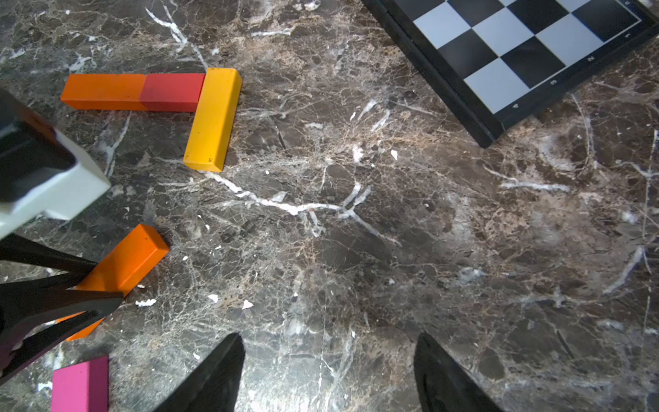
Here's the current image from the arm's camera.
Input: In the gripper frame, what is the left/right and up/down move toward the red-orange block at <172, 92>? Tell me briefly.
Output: 0.146 meters to the left and 0.085 meters up, roughly.
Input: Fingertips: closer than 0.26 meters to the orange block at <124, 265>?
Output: Yes
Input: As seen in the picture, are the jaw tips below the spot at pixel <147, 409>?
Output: No.
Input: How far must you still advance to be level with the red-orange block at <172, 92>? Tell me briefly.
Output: Roughly 0.176 meters.
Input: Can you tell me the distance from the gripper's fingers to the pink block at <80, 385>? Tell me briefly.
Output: Estimated at 0.201 meters.
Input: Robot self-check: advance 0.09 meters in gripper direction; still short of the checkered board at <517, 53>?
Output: Yes
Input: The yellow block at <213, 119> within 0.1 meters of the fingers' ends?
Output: No
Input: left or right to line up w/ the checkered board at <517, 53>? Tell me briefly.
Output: Right.
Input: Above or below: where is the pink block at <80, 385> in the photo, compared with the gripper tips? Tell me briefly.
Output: In the photo, the pink block at <80, 385> is below the gripper tips.
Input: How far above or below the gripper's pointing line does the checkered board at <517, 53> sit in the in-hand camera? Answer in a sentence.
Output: Moving 0.109 meters up aligns it.
